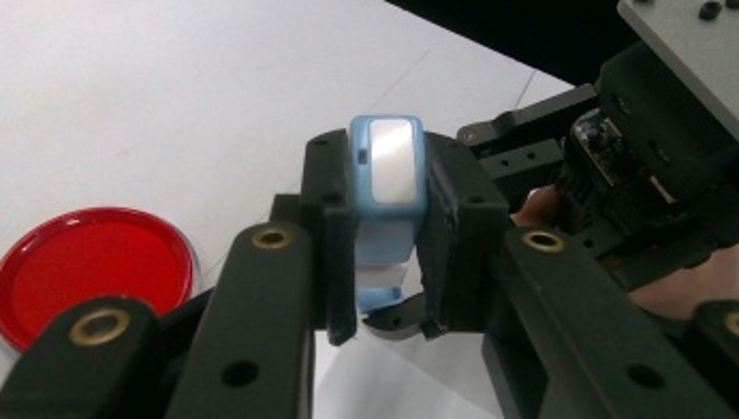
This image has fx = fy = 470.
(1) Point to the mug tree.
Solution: Not found
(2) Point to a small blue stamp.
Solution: (385, 167)
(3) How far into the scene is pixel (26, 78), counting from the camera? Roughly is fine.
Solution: About 27 centimeters
